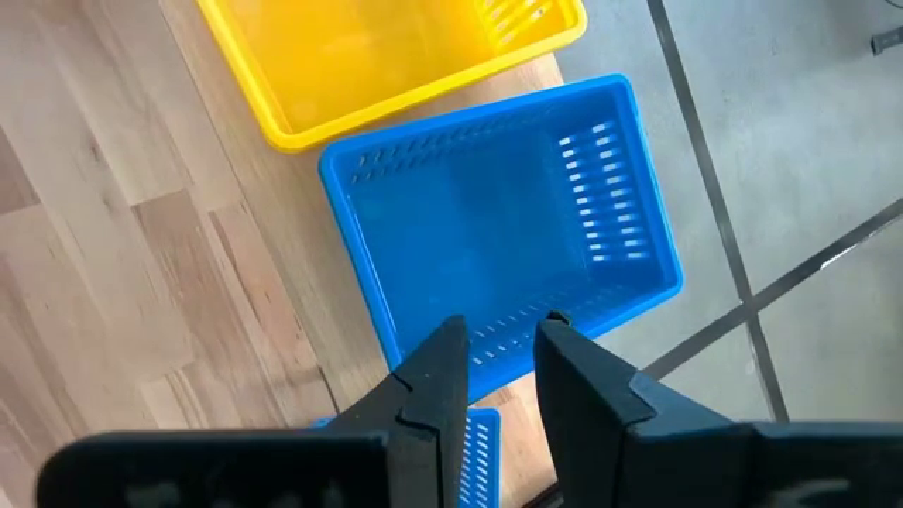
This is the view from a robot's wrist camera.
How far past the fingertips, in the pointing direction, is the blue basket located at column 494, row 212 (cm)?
15.4 cm
